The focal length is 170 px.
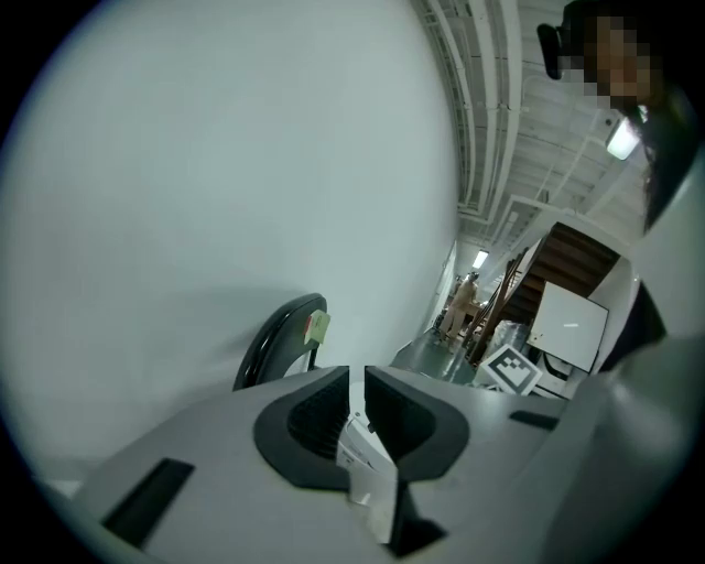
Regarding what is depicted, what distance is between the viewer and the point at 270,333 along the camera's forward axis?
0.655ft

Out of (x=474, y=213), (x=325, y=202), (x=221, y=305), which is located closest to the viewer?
(x=221, y=305)

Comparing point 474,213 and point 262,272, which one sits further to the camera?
point 474,213

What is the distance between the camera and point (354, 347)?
94.3 cm

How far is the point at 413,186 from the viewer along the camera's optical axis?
32.58 inches

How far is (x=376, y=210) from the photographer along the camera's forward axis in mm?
637

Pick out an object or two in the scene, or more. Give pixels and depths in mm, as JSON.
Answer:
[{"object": "chair", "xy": [274, 335], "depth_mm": 203}]

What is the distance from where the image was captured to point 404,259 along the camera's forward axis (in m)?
1.073

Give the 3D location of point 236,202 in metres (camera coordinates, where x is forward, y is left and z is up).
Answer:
(0.263, 0.232, 0.162)

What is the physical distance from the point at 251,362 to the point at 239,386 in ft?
0.107

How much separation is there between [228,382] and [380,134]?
957 mm

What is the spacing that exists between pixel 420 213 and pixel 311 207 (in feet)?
2.867

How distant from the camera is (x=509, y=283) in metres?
2.874

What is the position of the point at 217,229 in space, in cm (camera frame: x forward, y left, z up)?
(25.4, 26.2, 10.6)

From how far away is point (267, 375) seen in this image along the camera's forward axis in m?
0.190

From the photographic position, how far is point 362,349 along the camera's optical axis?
1075 mm

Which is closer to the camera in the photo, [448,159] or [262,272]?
[262,272]

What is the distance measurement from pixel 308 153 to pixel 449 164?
61.92 inches
